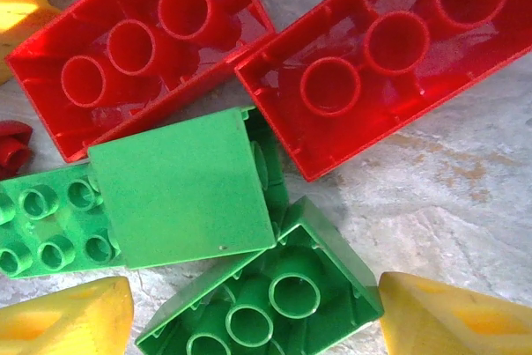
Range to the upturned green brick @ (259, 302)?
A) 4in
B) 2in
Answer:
A)
